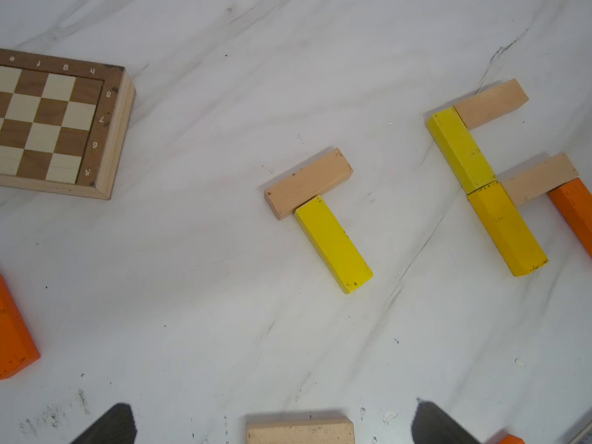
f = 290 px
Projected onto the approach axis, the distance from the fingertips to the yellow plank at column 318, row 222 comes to 20.1 cm.
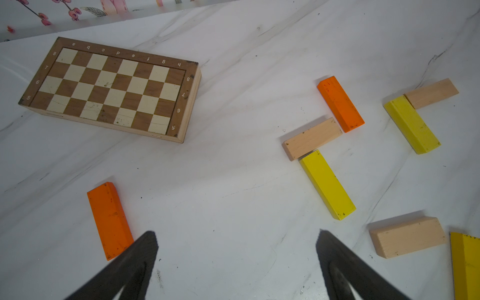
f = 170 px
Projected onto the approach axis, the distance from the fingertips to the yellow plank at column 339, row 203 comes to 10.8 cm.
